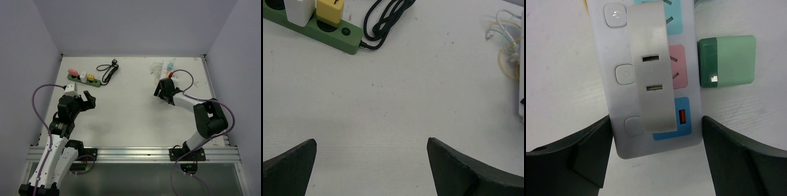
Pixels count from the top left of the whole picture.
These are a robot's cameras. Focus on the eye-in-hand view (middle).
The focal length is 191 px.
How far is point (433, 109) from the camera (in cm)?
39.2
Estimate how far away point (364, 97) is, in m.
0.352
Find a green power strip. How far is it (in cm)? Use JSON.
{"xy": [335, 36], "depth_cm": 34.0}
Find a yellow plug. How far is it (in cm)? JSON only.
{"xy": [329, 8], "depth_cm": 30.7}
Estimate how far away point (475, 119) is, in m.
0.419
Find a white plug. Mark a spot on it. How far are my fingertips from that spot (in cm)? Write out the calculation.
Where the fingertips would meet: at (372, 140), depth ≈ 14.8 cm
White plug: at (299, 8), depth ≈ 28.9 cm
Forward = object depth - fingertip depth = 28.9 - 14.8 = 14.1 cm
Right of the fingertips ≈ -12.0 cm
Down from the fingertips ≈ -18.0 cm
Total distance = √(forward² + right² + down²) = √(14.1² + (-12.0)² + (-18.0)²) = 25.8 cm
